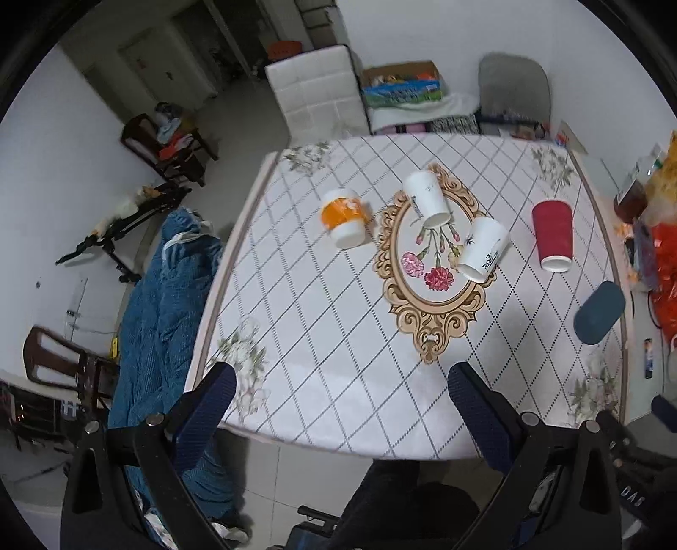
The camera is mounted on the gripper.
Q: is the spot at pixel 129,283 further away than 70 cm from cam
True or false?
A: true
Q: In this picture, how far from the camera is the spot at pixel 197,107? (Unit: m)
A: about 3.189 m
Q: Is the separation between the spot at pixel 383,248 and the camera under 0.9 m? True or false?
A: true
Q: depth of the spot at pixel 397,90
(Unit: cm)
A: about 83.8 cm
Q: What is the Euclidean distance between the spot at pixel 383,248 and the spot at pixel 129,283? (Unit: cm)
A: about 224.5 cm
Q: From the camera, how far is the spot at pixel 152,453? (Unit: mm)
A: about 49 mm
